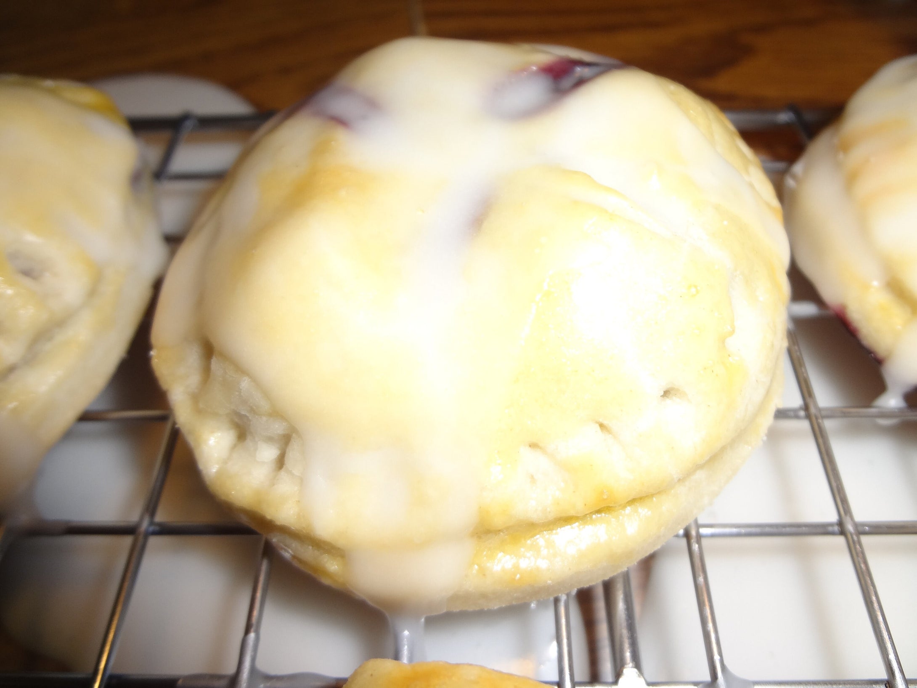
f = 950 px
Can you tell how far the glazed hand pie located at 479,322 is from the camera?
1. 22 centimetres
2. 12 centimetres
2
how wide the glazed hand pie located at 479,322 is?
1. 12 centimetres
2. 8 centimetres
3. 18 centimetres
2
